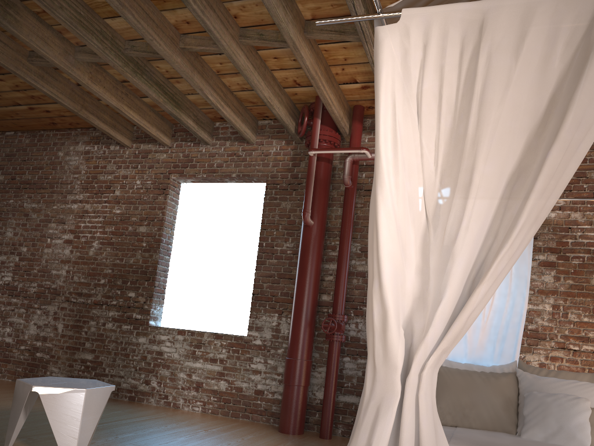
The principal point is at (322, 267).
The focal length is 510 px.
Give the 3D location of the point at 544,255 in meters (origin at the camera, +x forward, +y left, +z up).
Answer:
(4.77, -2.07, 0.11)

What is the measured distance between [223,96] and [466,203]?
4.24m

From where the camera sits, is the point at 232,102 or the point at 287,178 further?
the point at 287,178

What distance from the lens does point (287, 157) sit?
579 cm

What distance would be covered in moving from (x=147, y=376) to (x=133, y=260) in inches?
55.5

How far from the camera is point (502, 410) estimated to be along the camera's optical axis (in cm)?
318

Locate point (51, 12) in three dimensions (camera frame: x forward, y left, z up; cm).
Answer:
(396, 211, 197)

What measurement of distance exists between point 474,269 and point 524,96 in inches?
21.8

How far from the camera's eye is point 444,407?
3.28 meters

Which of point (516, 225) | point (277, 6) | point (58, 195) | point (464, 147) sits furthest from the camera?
point (58, 195)

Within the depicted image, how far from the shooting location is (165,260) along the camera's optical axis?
625 cm

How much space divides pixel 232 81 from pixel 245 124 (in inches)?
23.0

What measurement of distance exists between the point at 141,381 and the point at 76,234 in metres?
2.15

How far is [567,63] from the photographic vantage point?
157cm

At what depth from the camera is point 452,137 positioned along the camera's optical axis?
1657 millimetres

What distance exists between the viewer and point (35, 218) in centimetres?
685

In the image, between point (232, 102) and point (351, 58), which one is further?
point (232, 102)

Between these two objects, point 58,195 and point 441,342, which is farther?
point 58,195

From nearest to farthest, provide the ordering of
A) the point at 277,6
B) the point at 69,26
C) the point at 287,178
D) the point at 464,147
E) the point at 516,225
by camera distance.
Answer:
the point at 516,225, the point at 464,147, the point at 277,6, the point at 69,26, the point at 287,178

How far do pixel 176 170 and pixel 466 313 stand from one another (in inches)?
212

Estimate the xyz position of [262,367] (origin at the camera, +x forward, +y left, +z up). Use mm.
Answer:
(5476, 638, -1075)

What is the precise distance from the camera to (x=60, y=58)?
4.72 metres

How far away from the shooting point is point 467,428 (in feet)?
10.5
